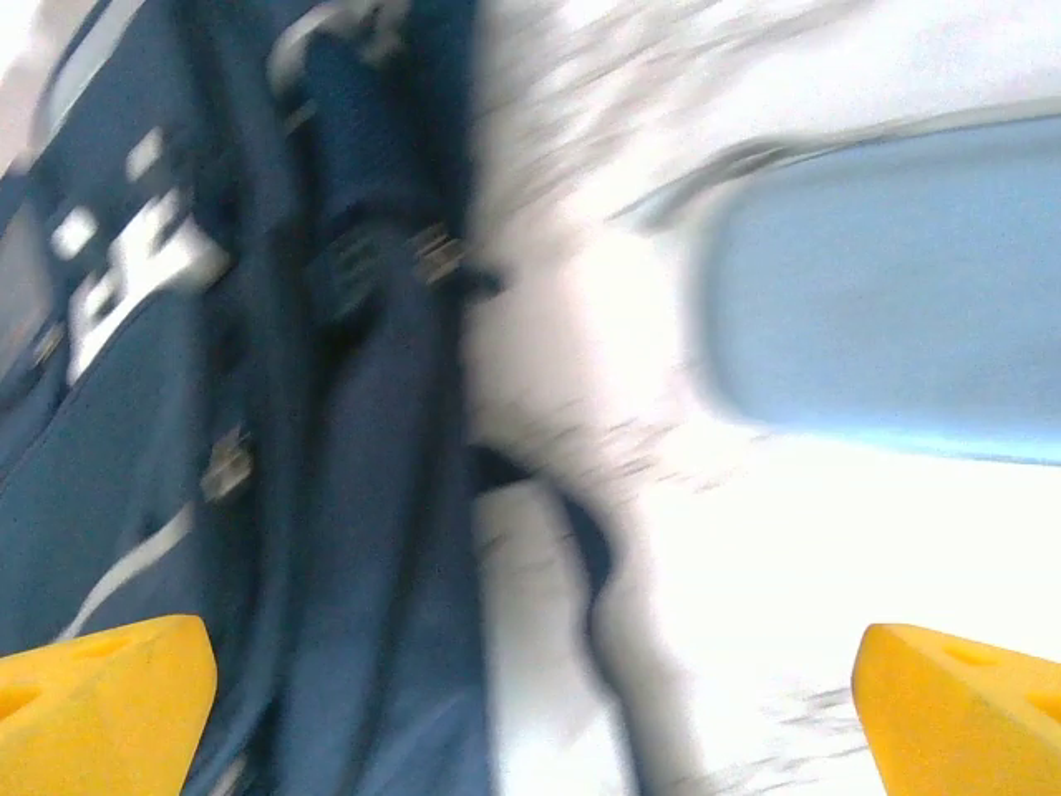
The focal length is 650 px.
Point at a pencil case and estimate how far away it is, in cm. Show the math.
Position in the image: (896, 317)
Opposite edges: (881, 143), (881, 428)
Apparent size = 428 - 143 = 285 px
Actual size ≈ 7.5 cm
Depth = focal length * actual size / apparent size = 650 * 7.5 / 285 = 17.1 cm
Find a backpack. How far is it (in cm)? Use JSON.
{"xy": [218, 417], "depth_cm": 20.9}
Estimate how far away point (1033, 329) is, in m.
0.145
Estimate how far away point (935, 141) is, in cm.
16.2
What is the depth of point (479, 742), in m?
0.229
